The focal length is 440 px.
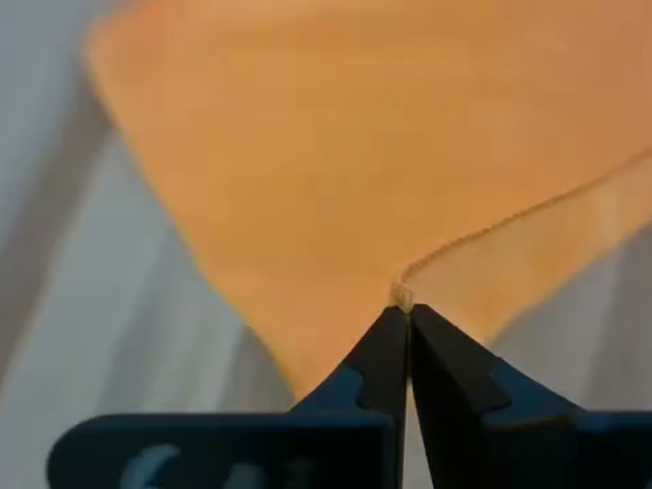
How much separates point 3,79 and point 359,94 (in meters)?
0.176

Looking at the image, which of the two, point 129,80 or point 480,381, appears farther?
point 129,80

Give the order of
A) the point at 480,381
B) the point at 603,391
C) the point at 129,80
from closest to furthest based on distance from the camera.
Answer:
the point at 480,381
the point at 603,391
the point at 129,80

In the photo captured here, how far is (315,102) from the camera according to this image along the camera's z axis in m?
0.222

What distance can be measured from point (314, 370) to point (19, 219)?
0.159 meters

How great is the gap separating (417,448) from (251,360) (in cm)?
8.8

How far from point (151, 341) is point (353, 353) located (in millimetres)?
162

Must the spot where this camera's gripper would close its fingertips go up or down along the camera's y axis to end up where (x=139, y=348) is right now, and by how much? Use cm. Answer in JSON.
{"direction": "down", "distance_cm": 2.8}

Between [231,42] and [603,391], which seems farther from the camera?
[231,42]

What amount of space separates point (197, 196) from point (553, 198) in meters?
0.173

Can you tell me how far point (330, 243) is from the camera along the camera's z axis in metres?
0.213

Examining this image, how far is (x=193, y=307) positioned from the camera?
0.214 metres

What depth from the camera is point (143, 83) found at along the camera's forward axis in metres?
0.227

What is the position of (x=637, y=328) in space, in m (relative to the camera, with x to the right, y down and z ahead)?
(0.153, 0.041, 0.201)

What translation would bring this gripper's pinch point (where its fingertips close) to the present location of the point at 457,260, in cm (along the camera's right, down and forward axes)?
(4.3, -1.3, 9.7)

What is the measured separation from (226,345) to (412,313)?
133 millimetres

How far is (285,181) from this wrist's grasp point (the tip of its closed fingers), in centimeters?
12.8

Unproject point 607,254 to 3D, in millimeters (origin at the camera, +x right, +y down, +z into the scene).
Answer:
(140, 5, 206)

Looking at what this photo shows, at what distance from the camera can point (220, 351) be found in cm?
21.1

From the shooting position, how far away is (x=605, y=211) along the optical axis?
20.3 cm

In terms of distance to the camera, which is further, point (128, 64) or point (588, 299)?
point (128, 64)

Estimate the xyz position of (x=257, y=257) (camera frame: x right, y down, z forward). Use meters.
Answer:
(-0.032, 0.006, 0.214)

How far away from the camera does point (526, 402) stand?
58 mm

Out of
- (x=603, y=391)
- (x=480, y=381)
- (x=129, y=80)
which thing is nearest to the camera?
(x=480, y=381)

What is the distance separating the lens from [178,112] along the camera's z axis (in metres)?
0.225

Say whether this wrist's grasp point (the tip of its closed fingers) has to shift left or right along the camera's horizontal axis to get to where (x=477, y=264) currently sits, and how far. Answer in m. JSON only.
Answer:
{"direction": "right", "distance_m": 0.052}

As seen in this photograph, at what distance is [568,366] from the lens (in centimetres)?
20.1
